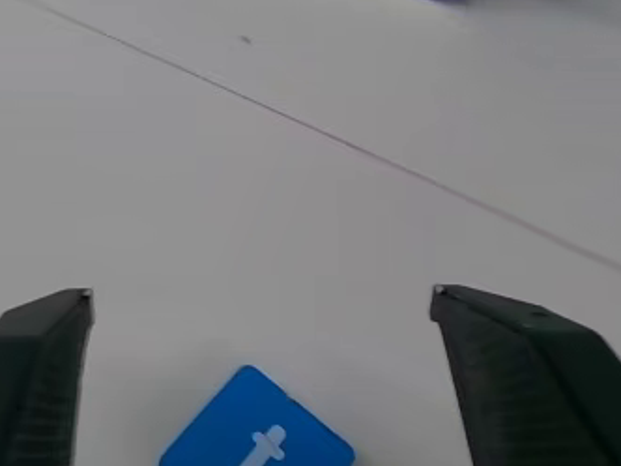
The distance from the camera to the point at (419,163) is 251mm.
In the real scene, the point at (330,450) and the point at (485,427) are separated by 77mm, point to point.
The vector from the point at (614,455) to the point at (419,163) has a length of 189mm.
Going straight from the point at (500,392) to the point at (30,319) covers 54mm.
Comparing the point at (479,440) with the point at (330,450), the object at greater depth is the point at (330,450).
